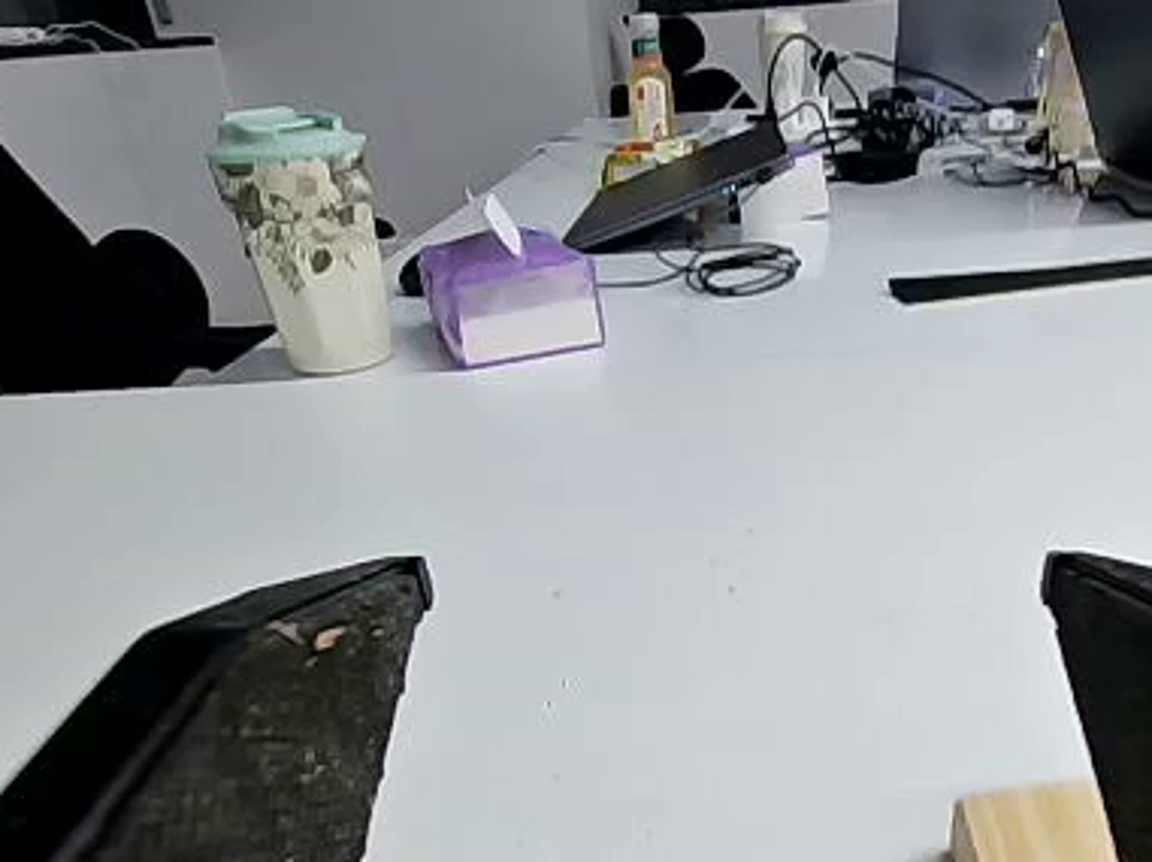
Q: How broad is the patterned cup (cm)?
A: 7.2 centimeters
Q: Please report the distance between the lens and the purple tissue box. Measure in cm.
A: 54.8 centimeters
